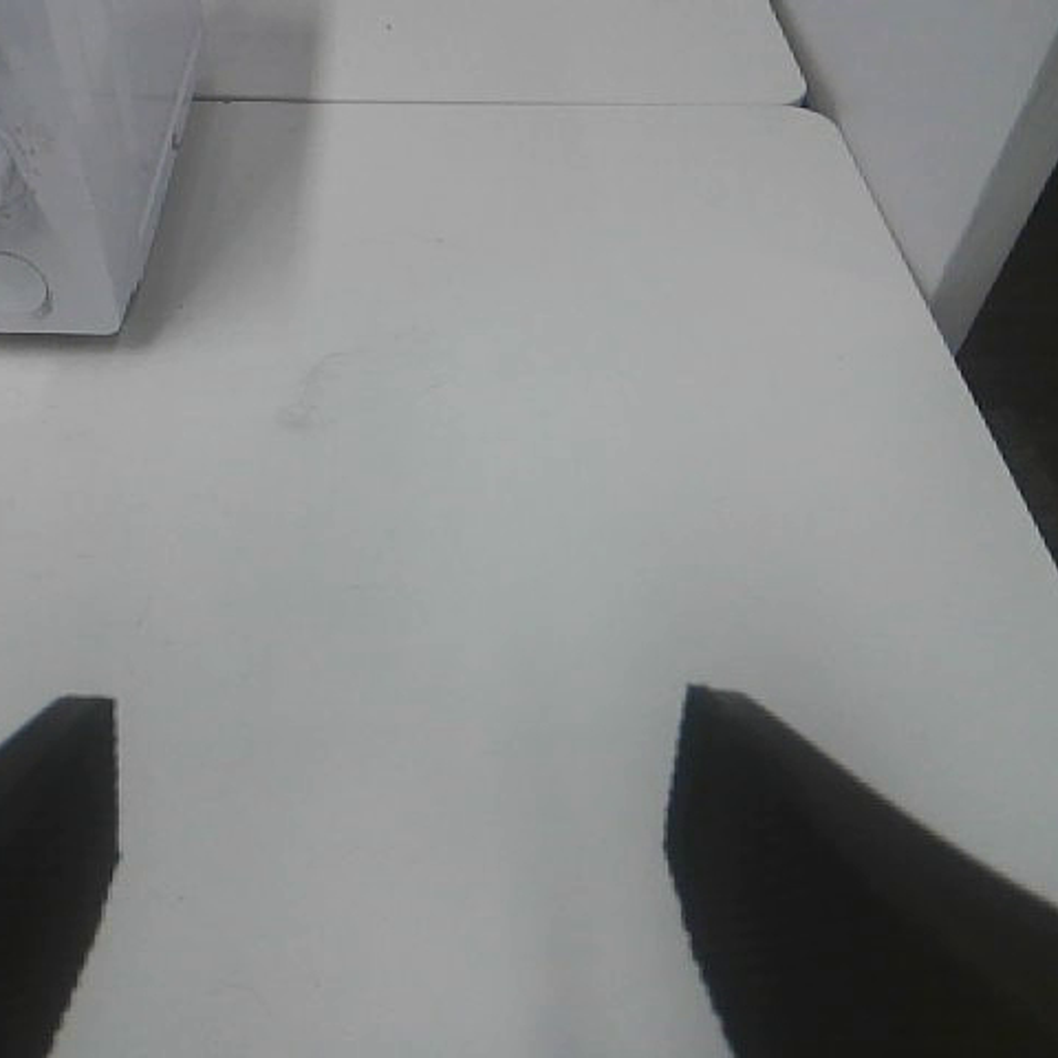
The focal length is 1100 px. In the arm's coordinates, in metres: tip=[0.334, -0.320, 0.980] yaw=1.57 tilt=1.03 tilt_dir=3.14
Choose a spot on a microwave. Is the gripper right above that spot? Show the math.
Microwave: pixel (89, 133)
Going straight down, the gripper lands: below the picture
Error right in the picture ≈ -0.120 m
Error up in the picture ≈ 0.358 m
Picture right, in the arm's axes = (cos(yaw), sin(yaw)) = (cos(1.57), sin(1.57)) = (0.001, 1.000)
Picture up, in the arm's axes = (-sin(yaw), cos(yaw)) = (-1.000, 0.001)
Move = error right × picture right + error up × picture up = -0.120 × (0.001, 1.000) + 0.358 × (-1.000, 0.001) = (-0.358, -0.120) m
Target = tip + move = (0.334, -0.320) + (-0.358, -0.120) = (-0.024, -0.440) m
Distance to move = √((-0.358)² + (-0.120)²) = 0.378 m
Lined up (within 0.02 m)? 0.378 ≥ 0.02, so no
